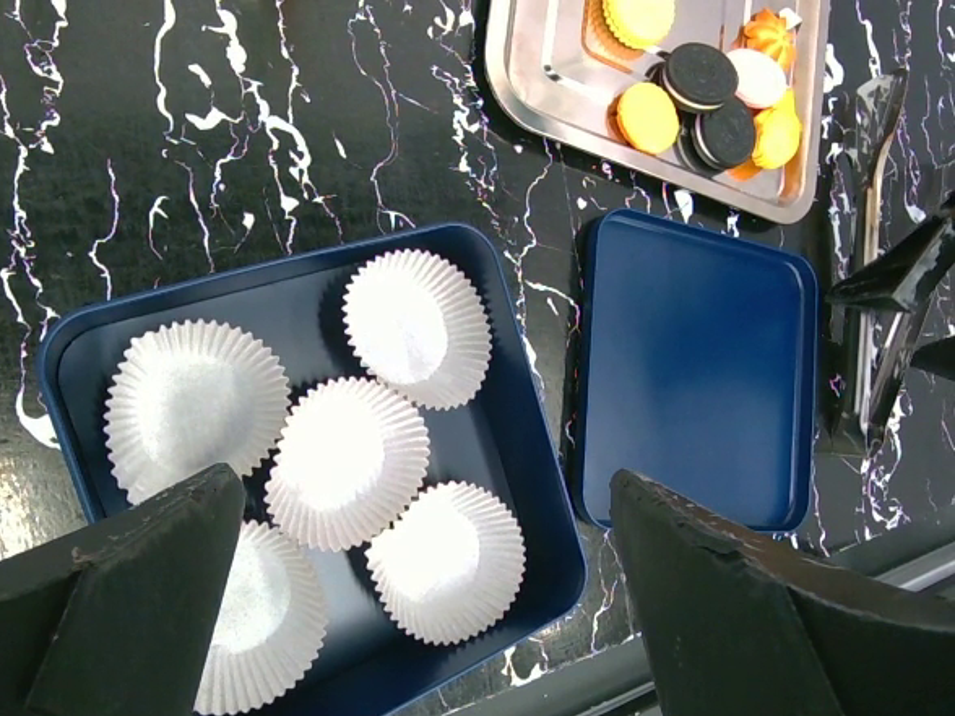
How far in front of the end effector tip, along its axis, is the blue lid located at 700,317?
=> Approx. 216 millimeters
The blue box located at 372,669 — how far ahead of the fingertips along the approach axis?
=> Approx. 10 millimeters
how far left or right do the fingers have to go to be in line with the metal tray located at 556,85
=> Right 68 millimeters
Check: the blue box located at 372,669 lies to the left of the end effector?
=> Yes
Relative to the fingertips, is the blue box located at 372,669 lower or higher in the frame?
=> Lower
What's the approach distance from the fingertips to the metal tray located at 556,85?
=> Approx. 288 millimeters
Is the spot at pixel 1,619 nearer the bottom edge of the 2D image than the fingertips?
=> Yes
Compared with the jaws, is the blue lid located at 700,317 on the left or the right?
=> Right
